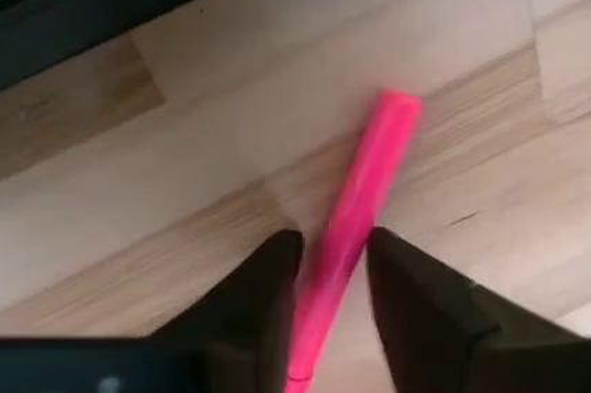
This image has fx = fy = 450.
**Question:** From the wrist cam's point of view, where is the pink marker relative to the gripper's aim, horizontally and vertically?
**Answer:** 0.0 inches to the right, 0.6 inches up

